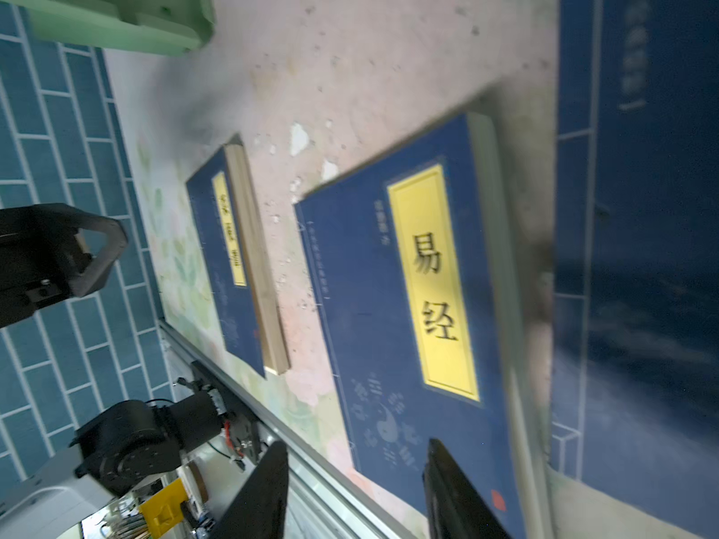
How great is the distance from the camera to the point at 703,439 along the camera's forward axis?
8.8 centimetres

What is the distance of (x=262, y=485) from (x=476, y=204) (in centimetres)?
10.4

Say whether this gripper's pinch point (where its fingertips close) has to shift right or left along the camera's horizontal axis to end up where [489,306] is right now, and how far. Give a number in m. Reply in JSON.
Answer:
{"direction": "right", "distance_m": 0.052}

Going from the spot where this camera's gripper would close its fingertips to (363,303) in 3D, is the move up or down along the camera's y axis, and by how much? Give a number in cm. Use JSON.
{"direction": "up", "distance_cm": 3.5}

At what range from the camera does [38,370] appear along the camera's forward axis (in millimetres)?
496

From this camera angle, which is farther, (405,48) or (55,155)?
(55,155)

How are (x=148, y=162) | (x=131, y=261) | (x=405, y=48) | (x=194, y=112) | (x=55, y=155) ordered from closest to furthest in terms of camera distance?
(x=405, y=48) < (x=194, y=112) < (x=148, y=162) < (x=55, y=155) < (x=131, y=261)

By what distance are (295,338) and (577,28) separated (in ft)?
0.77

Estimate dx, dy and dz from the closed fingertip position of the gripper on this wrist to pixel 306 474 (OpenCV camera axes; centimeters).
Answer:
(-5.0, 13.8, 20.3)

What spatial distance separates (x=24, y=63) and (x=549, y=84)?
70.8cm

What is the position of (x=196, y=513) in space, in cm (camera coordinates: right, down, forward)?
(-38.3, 53.4, 67.9)

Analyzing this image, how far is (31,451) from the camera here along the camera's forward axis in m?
0.50

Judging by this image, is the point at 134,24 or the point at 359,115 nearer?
the point at 359,115

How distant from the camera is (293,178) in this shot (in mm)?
212

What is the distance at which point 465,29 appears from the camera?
120 millimetres

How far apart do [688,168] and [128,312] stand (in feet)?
2.43

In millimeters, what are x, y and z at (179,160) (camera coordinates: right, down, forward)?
(-211, -118, 354)

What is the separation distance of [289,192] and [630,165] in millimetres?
182

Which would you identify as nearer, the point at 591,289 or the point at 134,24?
the point at 591,289

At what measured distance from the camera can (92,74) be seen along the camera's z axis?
51.4 centimetres

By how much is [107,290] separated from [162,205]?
9.91 inches

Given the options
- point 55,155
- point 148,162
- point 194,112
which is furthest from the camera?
point 55,155

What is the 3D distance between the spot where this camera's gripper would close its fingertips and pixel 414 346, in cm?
6.9

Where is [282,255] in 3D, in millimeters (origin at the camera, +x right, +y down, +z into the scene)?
(-61, -10, 242)

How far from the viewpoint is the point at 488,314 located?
11.5 cm

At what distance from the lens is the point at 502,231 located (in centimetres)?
11.7

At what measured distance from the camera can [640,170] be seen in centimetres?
8.8
